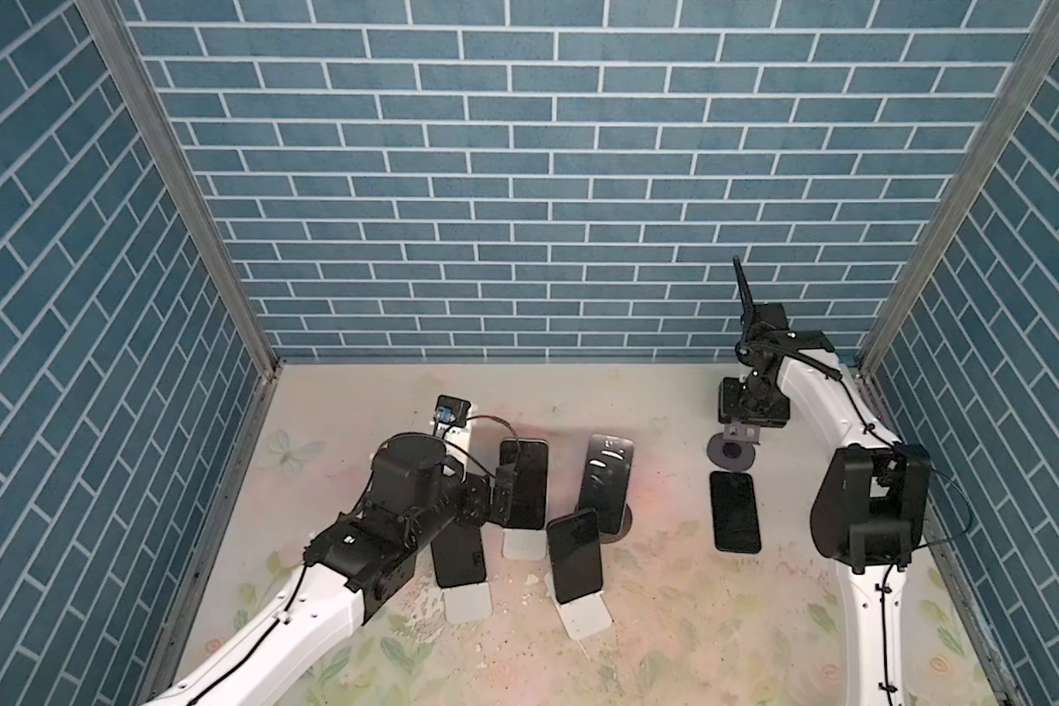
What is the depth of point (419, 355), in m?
1.282
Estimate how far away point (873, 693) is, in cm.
66.1
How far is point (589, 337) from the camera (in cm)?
124.6
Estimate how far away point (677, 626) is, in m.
0.909
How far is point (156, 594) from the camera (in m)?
0.930
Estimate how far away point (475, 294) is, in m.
1.160
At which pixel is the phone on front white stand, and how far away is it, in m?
(577, 581), 0.886 m
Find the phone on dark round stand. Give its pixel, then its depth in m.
(607, 477), 0.952 m
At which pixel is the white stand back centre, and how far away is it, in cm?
(527, 544), 97.8 cm
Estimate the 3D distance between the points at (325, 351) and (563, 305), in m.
0.495
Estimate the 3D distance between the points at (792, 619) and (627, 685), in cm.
26.6
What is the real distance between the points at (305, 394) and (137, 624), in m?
0.478
